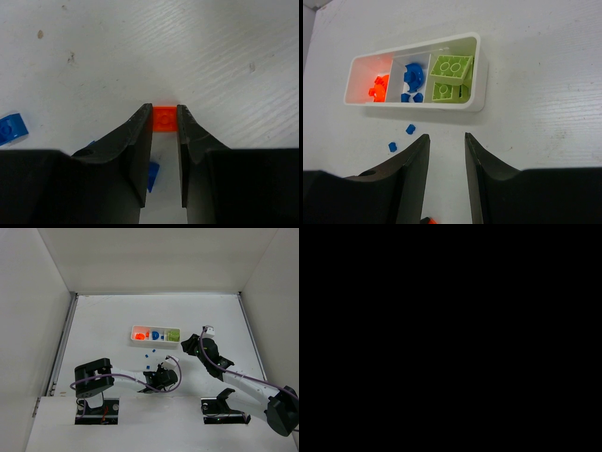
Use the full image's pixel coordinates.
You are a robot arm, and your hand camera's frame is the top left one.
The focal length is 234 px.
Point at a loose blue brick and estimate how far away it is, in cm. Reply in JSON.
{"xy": [9, 129], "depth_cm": 15.0}
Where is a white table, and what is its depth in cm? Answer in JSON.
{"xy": [235, 27], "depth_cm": 15.4}
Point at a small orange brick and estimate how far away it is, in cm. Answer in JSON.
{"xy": [164, 120], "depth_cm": 15.1}
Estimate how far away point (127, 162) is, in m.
0.067
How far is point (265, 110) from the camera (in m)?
0.154
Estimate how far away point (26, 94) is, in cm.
15.8
